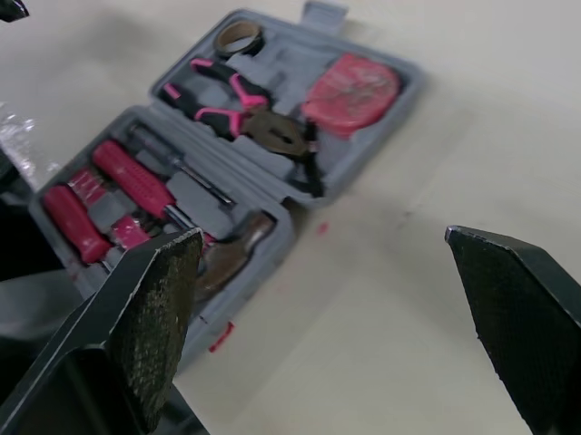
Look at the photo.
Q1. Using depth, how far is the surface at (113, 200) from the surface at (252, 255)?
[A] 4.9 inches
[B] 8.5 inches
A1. [A] 4.9 inches

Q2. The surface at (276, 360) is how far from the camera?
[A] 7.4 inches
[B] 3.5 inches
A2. [A] 7.4 inches

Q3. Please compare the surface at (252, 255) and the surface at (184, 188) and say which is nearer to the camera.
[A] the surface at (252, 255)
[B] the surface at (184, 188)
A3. [A] the surface at (252, 255)

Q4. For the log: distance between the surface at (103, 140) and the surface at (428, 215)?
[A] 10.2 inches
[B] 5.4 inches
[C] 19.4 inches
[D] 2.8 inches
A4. [A] 10.2 inches

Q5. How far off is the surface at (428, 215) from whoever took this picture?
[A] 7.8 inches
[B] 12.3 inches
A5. [A] 7.8 inches

